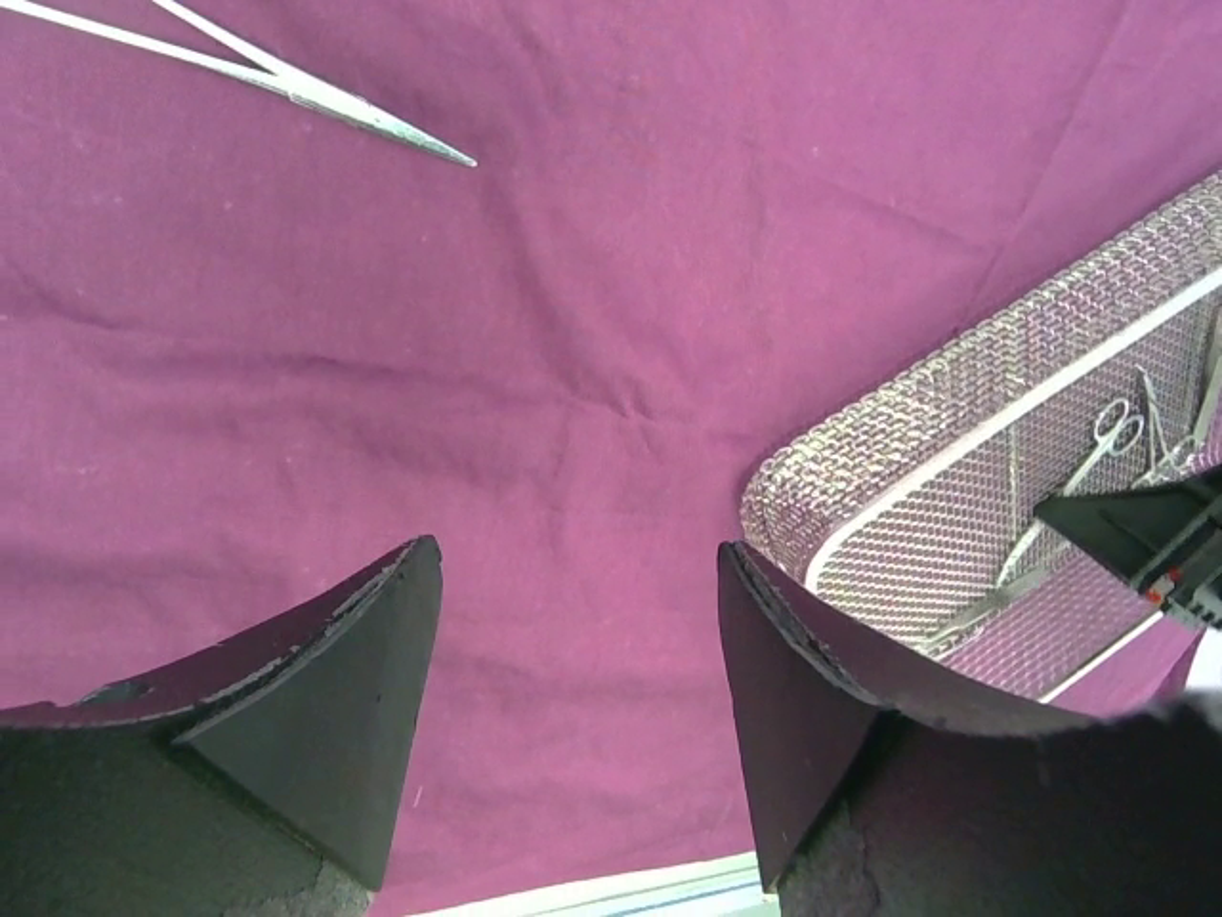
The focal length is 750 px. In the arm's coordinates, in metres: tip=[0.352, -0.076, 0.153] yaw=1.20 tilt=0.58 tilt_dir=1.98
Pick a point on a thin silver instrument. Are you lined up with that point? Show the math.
Thin silver instrument: at (277, 77)
Going straight down, the gripper lands at: (430, 347)
Gap right in the image ~ -0.034 m
Gap up in the image ~ 0.083 m
Image right, in the arm's axes = (cos(yaw), sin(yaw)) = (cos(1.20), sin(1.20)) = (0.362, 0.932)
Image up, in the arm's axes = (-sin(yaw), cos(yaw)) = (-0.932, 0.362)
Move = gap right * image right + gap up * image up = -0.034 * (0.362, 0.932) + 0.083 * (-0.932, 0.362) = (-0.090, -0.002) m
New position = tip + move = (0.352, -0.076) + (-0.090, -0.002) = (0.262, -0.078) m
Length of the move = sqrt((-0.090)**2 + (-0.002)**2) = 0.090 m
Lined up (within 0.02 m)? 0.090 >= 0.02, so no
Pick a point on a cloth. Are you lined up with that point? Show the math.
Cloth: at (302, 344)
Going straight down, the gripper lands at: (430, 347)
Gap right in the image ~ -0.041 m
Gap up in the image ~ 0.007 m
Image right, in the arm's axes = (cos(yaw), sin(yaw)) = (cos(1.20), sin(1.20)) = (0.362, 0.932)
Image up, in the arm's axes = (-sin(yaw), cos(yaw)) = (-0.932, 0.362)
Move = gap right * image right + gap up * image up = -0.041 * (0.362, 0.932) + 0.007 * (-0.932, 0.362) = (-0.021, -0.036) m
New position = tip + move = (0.352, -0.076) + (-0.021, -0.036) = (0.331, -0.112) m
Length of the move = sqrt((-0.021)**2 + (-0.036)**2) = 0.042 m
Lined up (within 0.02 m)? 0.042 >= 0.02, so no
